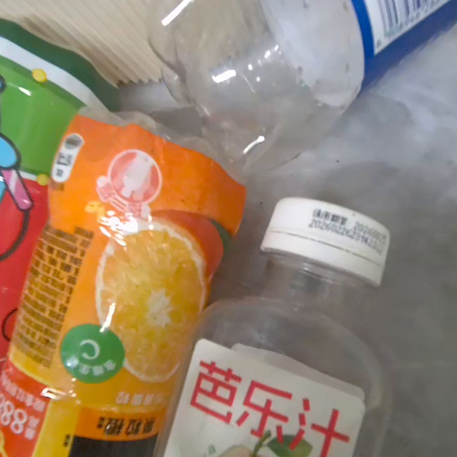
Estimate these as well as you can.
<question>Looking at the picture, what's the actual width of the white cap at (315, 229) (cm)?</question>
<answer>Roughly 1.7 centimeters.</answer>
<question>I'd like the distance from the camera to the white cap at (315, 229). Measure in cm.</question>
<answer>Estimated at 12.2 centimeters.</answer>
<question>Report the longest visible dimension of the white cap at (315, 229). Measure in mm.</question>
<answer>37 millimeters or so.</answer>
